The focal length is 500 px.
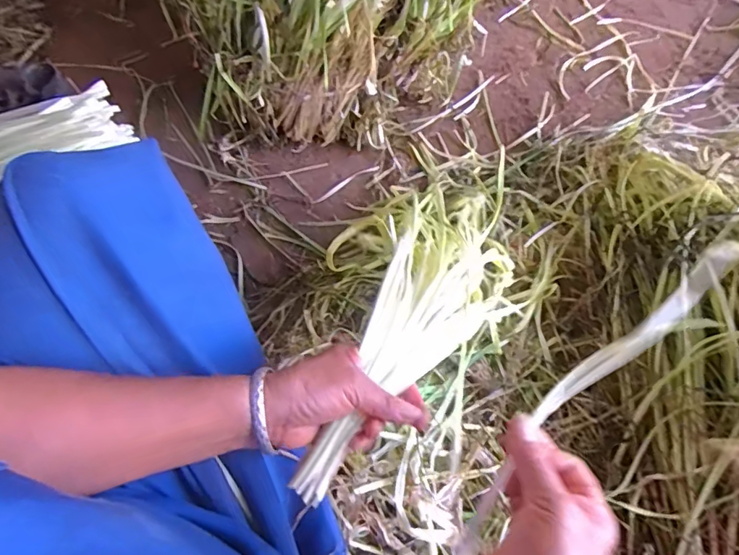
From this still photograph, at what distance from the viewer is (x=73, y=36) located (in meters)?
1.01

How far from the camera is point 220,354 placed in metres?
0.43

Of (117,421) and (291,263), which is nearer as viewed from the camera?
(117,421)

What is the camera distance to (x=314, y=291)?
0.72 meters

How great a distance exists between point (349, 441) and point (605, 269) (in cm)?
44.9

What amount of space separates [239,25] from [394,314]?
0.45m

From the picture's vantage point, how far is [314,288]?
0.73 meters

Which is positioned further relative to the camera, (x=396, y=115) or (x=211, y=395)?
(x=396, y=115)

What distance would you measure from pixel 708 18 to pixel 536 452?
1.03 meters

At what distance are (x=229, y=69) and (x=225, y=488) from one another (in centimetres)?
57.0

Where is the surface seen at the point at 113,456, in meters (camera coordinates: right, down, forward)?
(-0.168, 0.118, 0.341)

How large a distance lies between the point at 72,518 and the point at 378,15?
62.0cm

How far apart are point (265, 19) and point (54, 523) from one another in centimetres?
58.6

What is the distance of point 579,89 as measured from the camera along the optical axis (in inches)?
35.26

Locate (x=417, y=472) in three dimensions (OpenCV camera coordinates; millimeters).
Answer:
(48, 196, 504)

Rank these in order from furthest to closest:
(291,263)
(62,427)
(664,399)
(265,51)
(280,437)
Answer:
(291,263)
(265,51)
(664,399)
(280,437)
(62,427)

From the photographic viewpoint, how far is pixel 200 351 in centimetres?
42.2

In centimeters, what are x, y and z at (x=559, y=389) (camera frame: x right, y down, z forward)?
(13.1, 7.7, 34.2)

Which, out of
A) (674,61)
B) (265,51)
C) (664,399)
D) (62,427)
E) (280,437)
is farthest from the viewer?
(674,61)

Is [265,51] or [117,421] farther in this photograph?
[265,51]

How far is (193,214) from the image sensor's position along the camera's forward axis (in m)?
0.42

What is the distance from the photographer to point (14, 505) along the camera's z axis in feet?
0.74

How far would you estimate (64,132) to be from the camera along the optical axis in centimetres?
52.4
